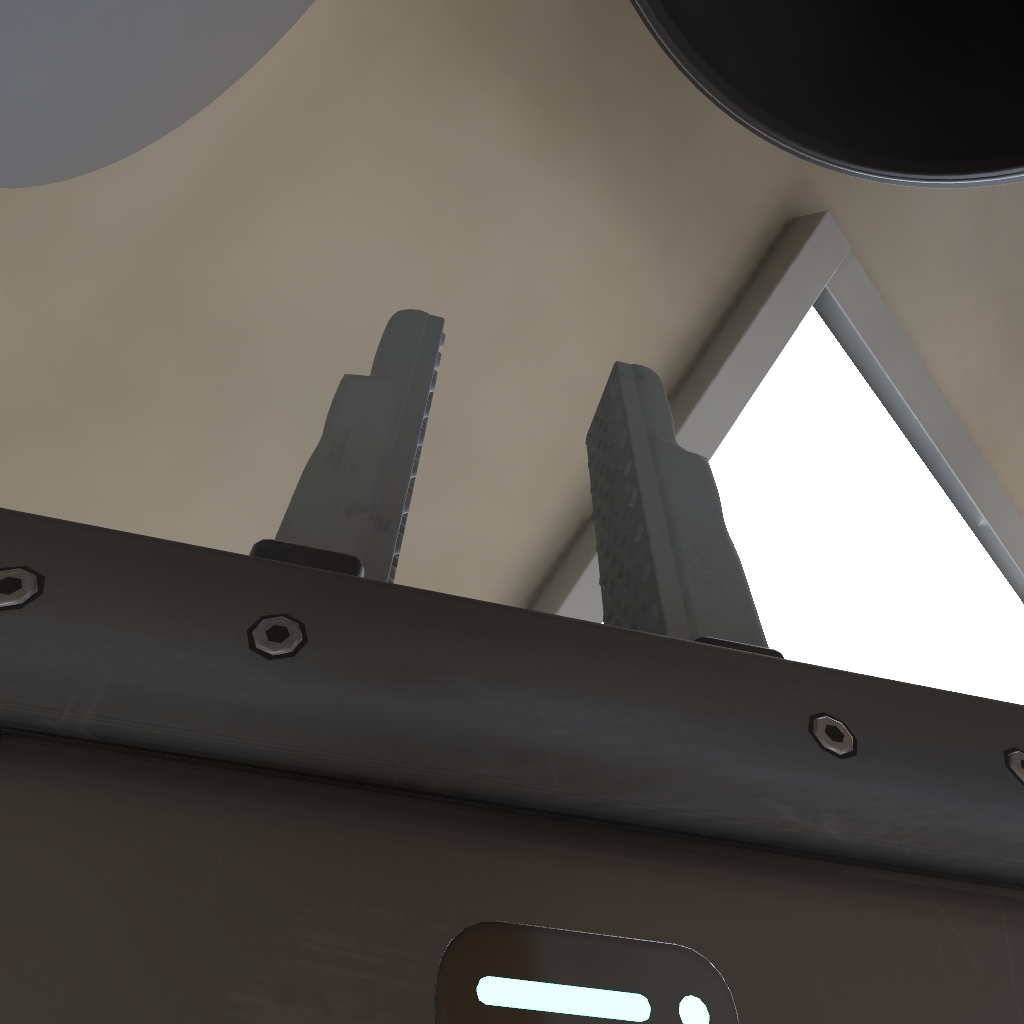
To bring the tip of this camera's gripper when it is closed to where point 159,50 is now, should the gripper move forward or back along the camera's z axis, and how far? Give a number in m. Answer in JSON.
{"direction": "forward", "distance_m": 0.062}

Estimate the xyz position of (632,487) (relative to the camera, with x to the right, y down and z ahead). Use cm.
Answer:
(2.0, -0.4, 11.7)

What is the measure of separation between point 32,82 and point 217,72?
0.317 feet

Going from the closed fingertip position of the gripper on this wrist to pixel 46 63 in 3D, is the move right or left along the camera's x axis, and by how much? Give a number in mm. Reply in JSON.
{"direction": "left", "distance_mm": 114}

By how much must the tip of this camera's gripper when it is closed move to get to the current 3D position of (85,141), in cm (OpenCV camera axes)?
(-12.9, -8.3, 6.5)

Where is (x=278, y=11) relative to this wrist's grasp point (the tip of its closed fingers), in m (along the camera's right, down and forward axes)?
(-0.086, -0.153, 0.110)

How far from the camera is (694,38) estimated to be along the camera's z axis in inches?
13.06

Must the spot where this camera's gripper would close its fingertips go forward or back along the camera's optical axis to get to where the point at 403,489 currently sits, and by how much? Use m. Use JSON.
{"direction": "back", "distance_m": 0.052}

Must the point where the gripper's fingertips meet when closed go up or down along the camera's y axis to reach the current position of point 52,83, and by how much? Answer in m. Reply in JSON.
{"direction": "up", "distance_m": 0.081}

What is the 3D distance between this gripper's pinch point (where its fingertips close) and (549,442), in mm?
373

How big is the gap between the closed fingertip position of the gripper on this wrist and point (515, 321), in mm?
357

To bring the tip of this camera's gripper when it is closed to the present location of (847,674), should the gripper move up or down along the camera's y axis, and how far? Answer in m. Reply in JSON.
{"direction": "down", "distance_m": 0.044}

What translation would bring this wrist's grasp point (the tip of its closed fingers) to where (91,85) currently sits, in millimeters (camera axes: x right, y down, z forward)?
(-116, -89, 46)

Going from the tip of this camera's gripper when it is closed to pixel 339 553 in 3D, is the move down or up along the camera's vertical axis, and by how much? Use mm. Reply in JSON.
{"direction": "down", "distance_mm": 32}

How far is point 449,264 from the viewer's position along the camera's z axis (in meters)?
0.464

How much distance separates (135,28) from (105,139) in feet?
0.138

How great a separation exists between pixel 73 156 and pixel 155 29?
45mm

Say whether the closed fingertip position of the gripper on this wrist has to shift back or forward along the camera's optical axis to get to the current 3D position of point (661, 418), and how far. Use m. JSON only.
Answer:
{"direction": "back", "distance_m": 0.019}

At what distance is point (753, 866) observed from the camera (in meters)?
0.054

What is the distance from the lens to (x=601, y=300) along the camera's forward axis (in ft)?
1.707
